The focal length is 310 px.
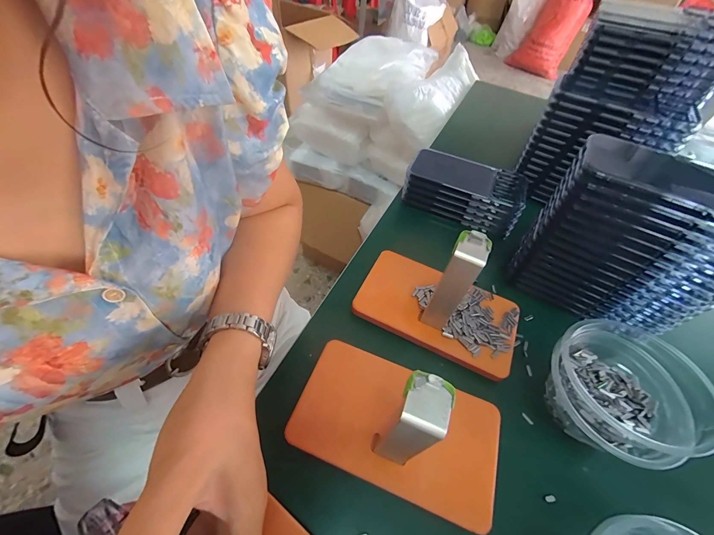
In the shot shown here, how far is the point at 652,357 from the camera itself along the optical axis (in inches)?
11.04

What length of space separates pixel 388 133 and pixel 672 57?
0.501m

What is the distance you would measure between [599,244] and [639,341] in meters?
0.096

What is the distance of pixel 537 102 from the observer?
2.461 feet

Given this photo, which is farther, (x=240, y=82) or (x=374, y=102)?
(x=374, y=102)

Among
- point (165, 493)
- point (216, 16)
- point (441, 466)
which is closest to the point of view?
point (165, 493)

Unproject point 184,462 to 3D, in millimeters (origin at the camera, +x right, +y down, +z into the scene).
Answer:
(-82, 93, 147)

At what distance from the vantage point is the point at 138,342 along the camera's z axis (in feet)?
0.741

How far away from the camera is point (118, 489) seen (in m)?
0.363

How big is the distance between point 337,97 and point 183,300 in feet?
2.268

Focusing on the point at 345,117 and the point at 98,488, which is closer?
the point at 98,488

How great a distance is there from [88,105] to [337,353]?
0.253m

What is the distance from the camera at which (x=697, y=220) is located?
241 millimetres

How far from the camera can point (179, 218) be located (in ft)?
0.652

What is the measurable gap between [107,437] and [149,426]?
0.160 ft

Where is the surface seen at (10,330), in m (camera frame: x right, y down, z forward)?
(-0.186, 0.034, 0.167)

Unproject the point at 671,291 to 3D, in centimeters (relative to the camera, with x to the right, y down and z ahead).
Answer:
(29.2, 2.2, 28.9)

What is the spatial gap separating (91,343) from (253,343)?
98mm

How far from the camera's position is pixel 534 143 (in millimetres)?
441

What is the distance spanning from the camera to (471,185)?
444 mm

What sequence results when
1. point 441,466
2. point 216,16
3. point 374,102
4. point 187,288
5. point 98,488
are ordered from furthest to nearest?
point 374,102 → point 98,488 → point 441,466 → point 187,288 → point 216,16

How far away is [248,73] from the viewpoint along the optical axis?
201 millimetres
